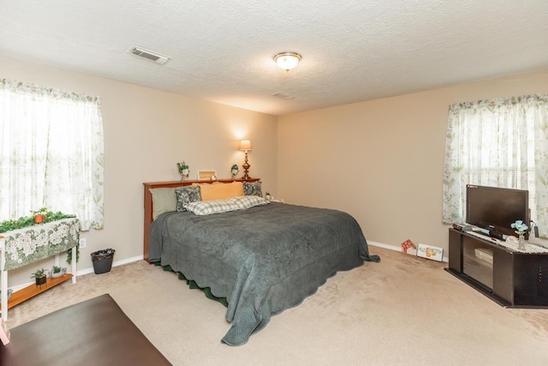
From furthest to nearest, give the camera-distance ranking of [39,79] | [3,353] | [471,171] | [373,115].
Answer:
1. [373,115]
2. [471,171]
3. [39,79]
4. [3,353]

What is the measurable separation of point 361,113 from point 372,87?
0.88 meters

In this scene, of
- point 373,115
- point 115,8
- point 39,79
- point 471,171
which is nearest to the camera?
point 115,8

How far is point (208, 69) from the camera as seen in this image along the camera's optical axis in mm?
3010

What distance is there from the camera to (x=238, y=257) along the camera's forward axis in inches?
91.4

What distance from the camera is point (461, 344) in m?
1.96

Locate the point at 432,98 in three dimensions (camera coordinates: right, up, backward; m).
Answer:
(2.41, 1.28, -3.83)

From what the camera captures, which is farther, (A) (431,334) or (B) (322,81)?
(B) (322,81)

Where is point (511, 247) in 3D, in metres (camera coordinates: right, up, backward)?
(2.44, -0.66, -2.59)

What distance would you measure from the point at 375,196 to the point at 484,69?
2.28 meters

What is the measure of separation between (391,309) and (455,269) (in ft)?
4.80

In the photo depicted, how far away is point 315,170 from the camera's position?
5.32 meters

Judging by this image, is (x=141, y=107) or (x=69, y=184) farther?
(x=141, y=107)

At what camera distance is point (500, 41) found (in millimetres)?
2328

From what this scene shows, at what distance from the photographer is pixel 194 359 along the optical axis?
1.80 m

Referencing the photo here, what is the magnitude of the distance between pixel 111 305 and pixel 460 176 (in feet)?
14.0

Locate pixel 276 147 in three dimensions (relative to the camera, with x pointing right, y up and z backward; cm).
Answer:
(7, 83, -599)

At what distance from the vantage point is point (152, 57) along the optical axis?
8.79 feet

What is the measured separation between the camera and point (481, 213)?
313 centimetres

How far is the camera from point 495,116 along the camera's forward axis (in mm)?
3311

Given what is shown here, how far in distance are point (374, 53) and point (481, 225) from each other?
2477 mm

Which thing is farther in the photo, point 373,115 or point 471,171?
point 373,115

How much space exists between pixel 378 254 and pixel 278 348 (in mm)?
2679
